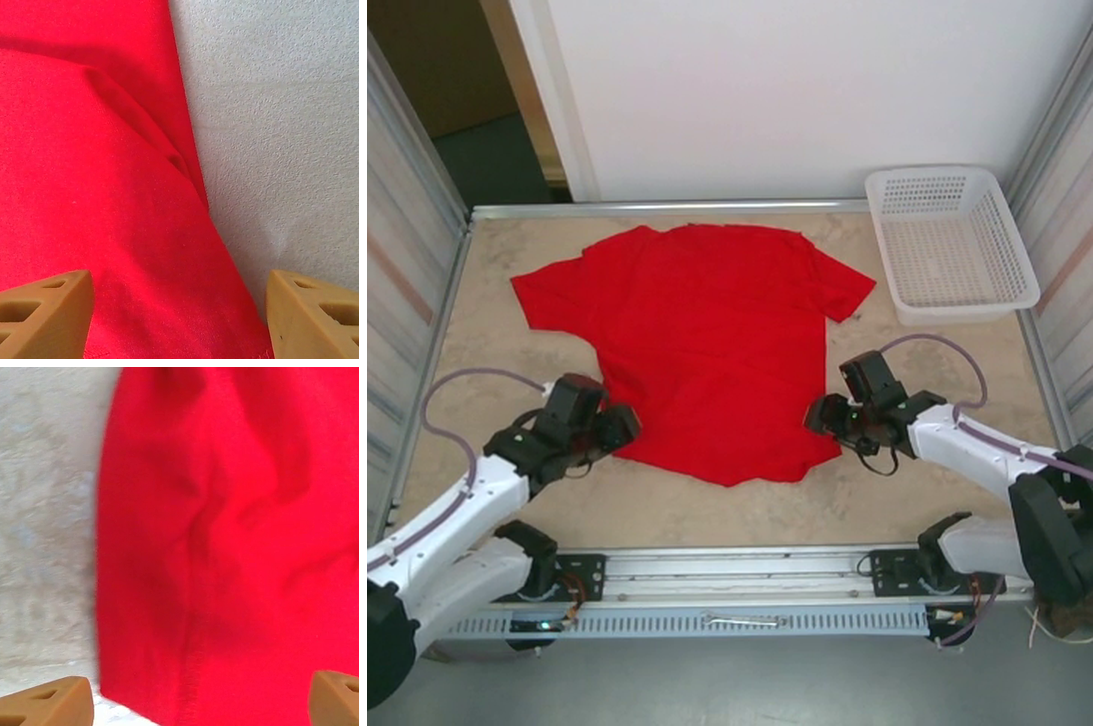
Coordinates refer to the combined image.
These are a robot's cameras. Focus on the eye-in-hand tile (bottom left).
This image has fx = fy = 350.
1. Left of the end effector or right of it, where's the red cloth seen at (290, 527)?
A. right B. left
A
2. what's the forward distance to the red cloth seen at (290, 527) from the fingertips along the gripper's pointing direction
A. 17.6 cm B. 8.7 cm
B
